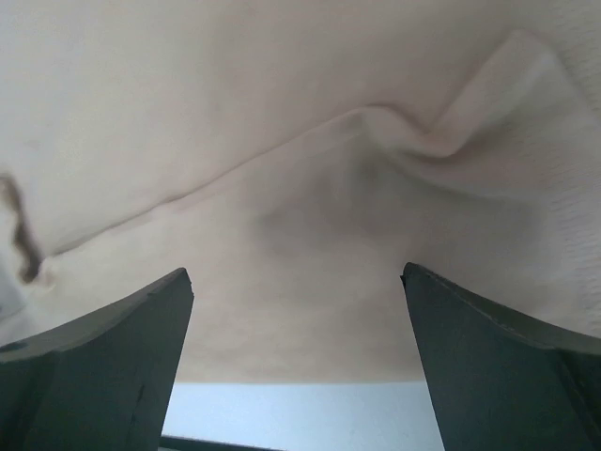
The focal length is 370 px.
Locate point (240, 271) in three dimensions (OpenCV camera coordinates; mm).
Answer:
(-34, 22, 203)

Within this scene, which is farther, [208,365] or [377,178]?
[208,365]

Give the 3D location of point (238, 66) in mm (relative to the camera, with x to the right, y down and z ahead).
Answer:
(-28, -73, 163)

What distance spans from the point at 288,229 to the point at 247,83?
0.228 feet

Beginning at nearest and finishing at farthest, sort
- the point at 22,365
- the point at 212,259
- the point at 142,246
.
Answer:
the point at 22,365 < the point at 212,259 < the point at 142,246

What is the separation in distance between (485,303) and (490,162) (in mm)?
51

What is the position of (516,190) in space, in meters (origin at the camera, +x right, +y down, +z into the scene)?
(0.073, -0.014, 0.123)

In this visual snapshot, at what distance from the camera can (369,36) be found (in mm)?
132

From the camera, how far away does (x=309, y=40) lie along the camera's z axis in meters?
0.144

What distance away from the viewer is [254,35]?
0.154m

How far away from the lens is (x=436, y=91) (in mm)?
127

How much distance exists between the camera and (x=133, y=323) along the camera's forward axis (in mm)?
97

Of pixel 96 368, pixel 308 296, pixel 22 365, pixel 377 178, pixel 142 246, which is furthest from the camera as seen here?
pixel 142 246

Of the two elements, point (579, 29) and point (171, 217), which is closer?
point (579, 29)

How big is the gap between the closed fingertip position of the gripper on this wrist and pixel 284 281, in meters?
0.042

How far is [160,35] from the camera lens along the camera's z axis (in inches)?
7.02

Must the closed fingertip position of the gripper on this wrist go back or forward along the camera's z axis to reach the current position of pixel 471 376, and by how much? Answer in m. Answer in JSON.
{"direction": "back", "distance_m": 0.057}

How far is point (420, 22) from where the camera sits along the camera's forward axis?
0.123m

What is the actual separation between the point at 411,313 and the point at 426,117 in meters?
0.074

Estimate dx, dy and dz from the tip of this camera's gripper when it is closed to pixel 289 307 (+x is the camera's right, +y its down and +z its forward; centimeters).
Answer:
(-0.5, 2.3, 4.4)

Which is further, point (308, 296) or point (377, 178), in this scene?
point (308, 296)

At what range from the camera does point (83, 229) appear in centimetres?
27.1

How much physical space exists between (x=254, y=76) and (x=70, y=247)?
8.78 inches

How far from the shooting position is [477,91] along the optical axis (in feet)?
0.397

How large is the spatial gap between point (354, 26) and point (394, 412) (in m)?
0.176

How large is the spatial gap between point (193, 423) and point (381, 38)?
11.45 inches

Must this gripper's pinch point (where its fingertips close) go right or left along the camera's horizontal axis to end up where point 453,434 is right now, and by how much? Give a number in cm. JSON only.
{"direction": "right", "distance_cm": 4.5}
